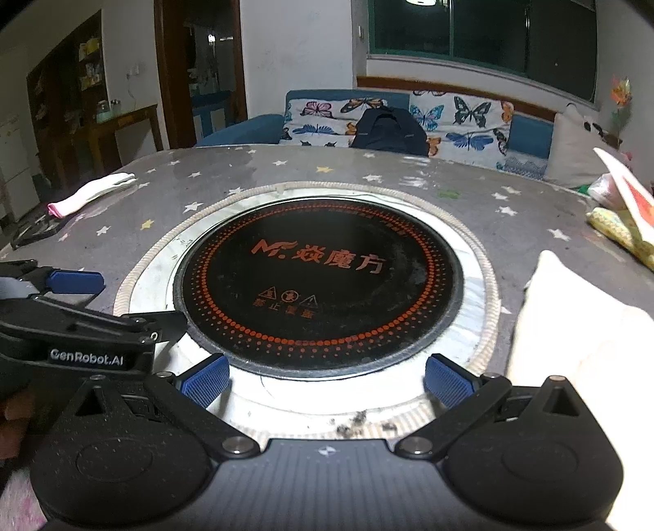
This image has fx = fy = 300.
The point at [524, 255] and the cream cloth at [572, 326]: which of them is farther from the lens? Tell me briefly.

The point at [524, 255], by depth.

How much distance lies between the point at [319, 295] and the cream cloth at [572, 326], point to point? [millimeters] Tell me briefly.

Just about 185 mm.

Depth to the point at [415, 366], please. [millimeters] Tell me briefly.

Somewhere near 163 mm.

Can you estimate how far the point at [456, 37] is from the point at [415, 366]? [millimeters] Tell me briefly.

About 2774 mm.

